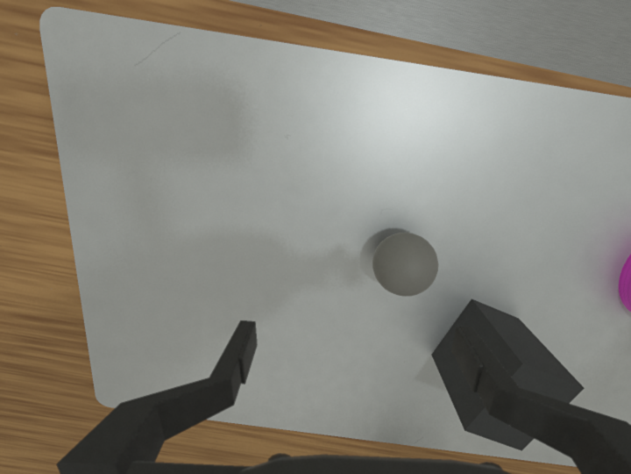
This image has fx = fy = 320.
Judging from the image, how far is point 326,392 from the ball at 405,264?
6.4 in.

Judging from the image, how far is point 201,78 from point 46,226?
6.5 in.

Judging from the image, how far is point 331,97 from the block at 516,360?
7.6 in.

